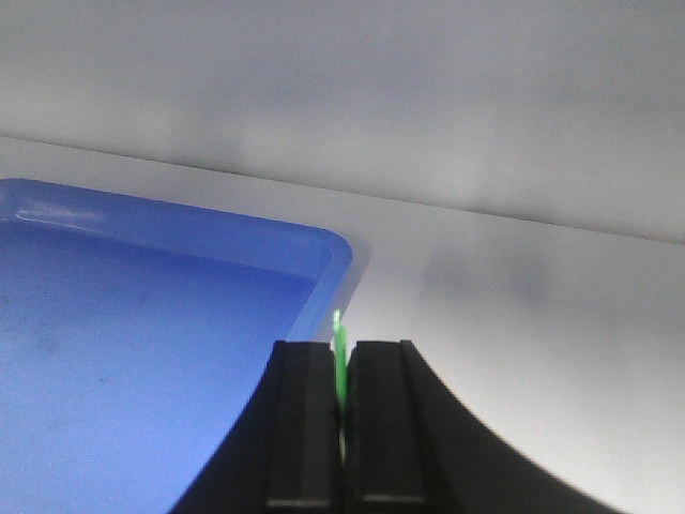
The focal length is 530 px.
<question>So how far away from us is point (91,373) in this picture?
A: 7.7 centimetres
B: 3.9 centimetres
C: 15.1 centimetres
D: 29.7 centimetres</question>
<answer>D</answer>
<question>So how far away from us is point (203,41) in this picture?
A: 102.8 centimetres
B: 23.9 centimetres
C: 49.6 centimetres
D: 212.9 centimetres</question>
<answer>C</answer>
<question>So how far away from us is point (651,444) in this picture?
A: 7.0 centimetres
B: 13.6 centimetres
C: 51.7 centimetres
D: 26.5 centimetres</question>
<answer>D</answer>
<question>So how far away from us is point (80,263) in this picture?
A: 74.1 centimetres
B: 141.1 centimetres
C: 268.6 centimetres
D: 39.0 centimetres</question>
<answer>D</answer>
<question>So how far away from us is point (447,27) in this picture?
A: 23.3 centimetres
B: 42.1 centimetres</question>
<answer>B</answer>
